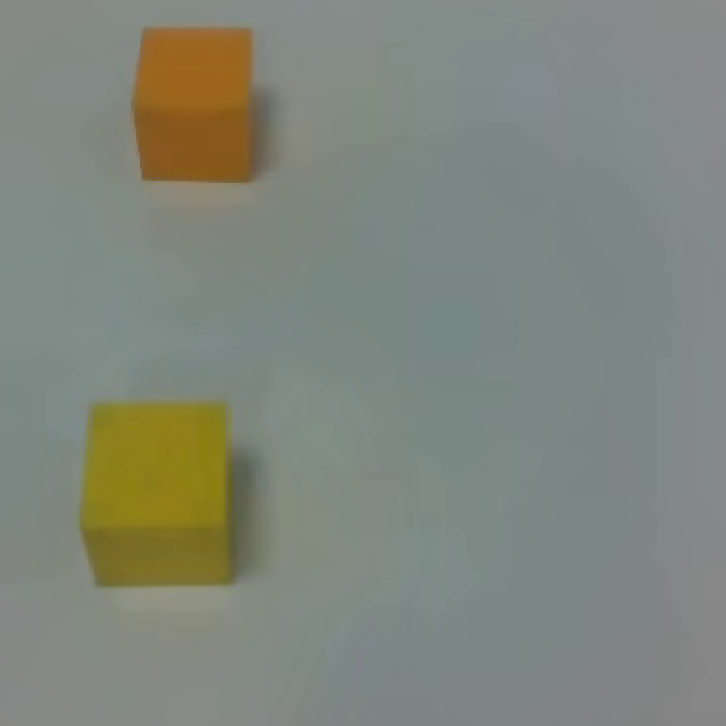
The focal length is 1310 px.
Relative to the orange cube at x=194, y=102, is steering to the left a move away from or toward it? toward
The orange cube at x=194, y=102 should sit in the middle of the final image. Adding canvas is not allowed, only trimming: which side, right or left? right
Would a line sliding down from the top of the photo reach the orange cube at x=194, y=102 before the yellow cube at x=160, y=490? yes
